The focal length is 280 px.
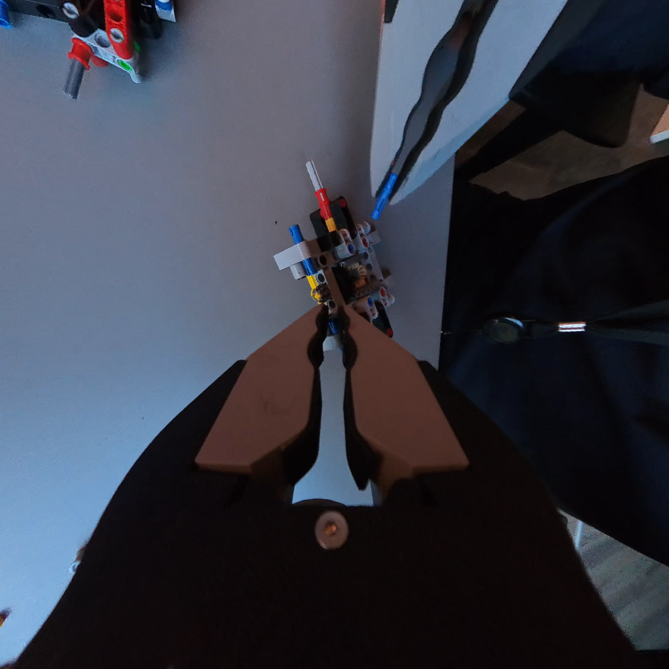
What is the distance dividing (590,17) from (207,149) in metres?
0.180

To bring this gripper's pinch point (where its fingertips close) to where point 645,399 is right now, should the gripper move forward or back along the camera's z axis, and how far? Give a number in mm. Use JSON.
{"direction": "forward", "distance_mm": 48}

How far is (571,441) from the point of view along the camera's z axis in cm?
23.8

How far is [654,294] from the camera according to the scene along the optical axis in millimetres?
199

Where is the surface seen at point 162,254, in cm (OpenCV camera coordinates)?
(-9.6, -4.5, 15.8)

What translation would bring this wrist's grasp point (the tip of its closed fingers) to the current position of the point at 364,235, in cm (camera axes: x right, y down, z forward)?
(1.8, -4.3, 1.1)

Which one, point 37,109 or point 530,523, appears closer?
point 530,523

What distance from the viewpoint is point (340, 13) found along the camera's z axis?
0.174 metres

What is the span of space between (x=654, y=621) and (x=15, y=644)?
3.882 m

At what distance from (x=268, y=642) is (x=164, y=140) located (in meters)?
0.203

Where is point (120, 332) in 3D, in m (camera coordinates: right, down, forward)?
(-0.119, -0.001, 0.155)

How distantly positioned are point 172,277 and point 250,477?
139mm

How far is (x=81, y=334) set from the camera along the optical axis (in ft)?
0.489

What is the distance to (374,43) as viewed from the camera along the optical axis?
18.4 cm

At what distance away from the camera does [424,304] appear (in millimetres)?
225

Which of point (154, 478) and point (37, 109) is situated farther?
point (37, 109)

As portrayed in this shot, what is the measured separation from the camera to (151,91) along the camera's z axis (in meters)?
0.146

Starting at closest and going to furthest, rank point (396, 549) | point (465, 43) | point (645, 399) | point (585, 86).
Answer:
point (396, 549), point (465, 43), point (645, 399), point (585, 86)

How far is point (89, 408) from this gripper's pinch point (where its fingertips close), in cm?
14.6

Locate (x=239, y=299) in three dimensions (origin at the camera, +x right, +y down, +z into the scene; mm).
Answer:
(-60, -22, 175)

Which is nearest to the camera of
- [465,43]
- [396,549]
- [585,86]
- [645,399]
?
[396,549]

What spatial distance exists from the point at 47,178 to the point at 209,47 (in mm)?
108

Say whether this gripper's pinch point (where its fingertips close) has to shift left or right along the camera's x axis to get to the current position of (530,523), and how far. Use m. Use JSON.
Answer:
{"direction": "right", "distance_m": 0.038}

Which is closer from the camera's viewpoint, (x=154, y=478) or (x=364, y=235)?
(x=154, y=478)

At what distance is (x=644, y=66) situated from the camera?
243 mm

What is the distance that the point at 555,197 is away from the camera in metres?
0.283

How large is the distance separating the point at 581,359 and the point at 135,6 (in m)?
0.349
